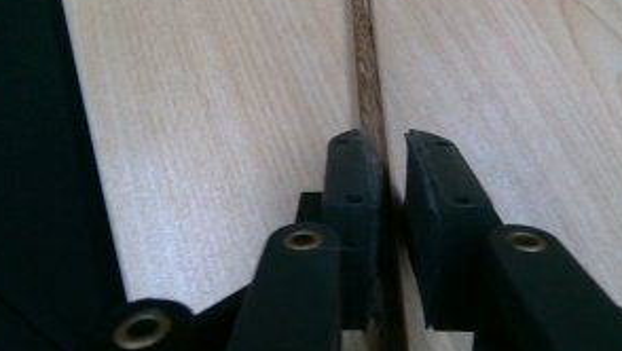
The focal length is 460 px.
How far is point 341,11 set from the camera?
0.438ft

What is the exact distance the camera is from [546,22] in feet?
0.417

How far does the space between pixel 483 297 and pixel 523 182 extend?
4.9 cm

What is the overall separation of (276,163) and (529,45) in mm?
79

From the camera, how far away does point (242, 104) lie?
0.408 ft

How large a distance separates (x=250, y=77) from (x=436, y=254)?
75 millimetres

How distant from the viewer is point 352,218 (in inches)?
3.04

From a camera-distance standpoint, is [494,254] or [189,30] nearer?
[494,254]

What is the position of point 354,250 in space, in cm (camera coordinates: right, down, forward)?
(0.7, 1.2, 7.7)

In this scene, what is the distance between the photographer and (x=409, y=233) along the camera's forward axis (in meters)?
0.092

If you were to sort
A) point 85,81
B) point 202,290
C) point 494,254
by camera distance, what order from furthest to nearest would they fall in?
point 85,81 → point 202,290 → point 494,254

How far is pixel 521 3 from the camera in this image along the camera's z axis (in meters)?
0.130

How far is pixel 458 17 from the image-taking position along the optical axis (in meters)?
0.130

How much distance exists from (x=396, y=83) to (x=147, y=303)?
3.36 inches

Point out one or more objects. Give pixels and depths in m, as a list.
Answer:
- thin wooden chopstick (360, 60): 0.127 m

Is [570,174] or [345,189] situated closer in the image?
[345,189]

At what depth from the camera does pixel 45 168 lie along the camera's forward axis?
0.167m

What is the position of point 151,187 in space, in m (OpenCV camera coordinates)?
(-0.039, 0.003, 0.118)
